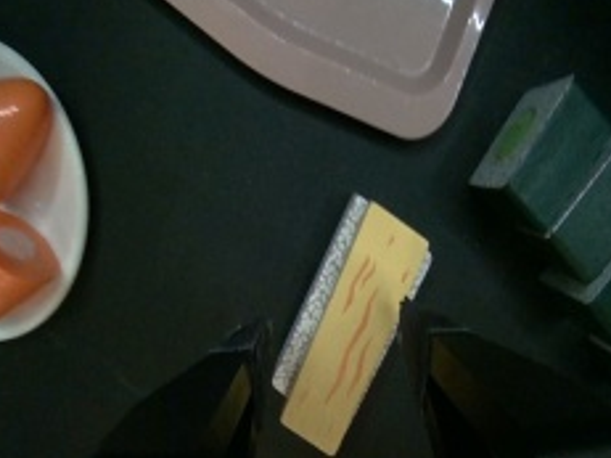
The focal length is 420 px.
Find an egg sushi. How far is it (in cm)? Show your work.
Pixel: (355, 358)
Endpoints: (304, 305), (387, 346)
Size in pixels = √((387 - 304)² + (346 - 305)²) = 93 px
Physical size ≈ 3.3 cm
Depth = focal length × physical size / size in pixels = 420 × 3.3 / 93 = 14.9 cm
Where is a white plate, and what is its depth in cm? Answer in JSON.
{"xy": [72, 226], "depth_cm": 16.6}
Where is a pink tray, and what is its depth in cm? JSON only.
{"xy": [321, 22], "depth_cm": 16.4}
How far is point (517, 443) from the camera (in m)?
0.076
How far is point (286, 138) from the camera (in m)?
0.172
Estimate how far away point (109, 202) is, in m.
0.177
